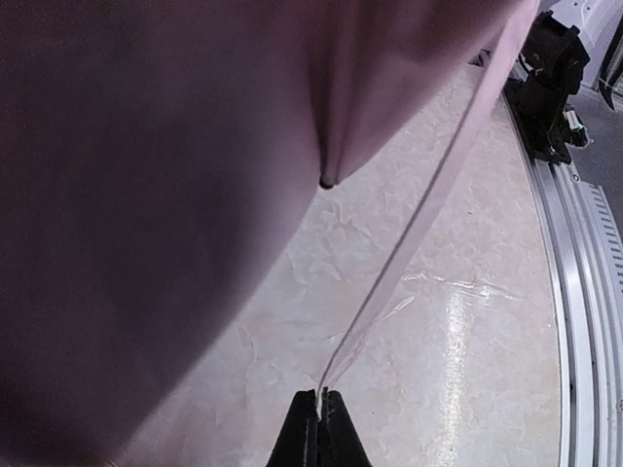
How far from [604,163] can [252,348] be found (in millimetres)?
521

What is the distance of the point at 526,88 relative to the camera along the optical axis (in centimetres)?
39.4

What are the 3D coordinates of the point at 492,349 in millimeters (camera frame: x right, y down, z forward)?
(142, 92, 237)

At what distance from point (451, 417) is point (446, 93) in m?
0.411

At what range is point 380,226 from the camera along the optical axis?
0.303 meters

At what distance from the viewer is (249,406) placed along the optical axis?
21.6 cm

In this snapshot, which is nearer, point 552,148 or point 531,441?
point 531,441

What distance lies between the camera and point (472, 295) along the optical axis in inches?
10.40

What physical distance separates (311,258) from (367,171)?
0.116 meters

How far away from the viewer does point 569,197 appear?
32.9 centimetres

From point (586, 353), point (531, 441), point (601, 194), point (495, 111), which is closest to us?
point (531, 441)

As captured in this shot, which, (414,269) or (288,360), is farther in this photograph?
(414,269)

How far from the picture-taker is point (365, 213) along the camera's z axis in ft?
1.021

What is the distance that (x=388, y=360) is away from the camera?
236 millimetres

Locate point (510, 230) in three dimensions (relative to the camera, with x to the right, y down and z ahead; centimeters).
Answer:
(19.6, -0.4, 30.3)

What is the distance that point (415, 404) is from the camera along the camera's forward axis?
0.217m

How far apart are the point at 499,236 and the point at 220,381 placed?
27.6 cm

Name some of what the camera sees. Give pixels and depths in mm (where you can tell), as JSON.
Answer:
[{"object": "mottled tabletop", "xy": [467, 341], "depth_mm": 242}, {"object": "fabric", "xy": [146, 195]}]
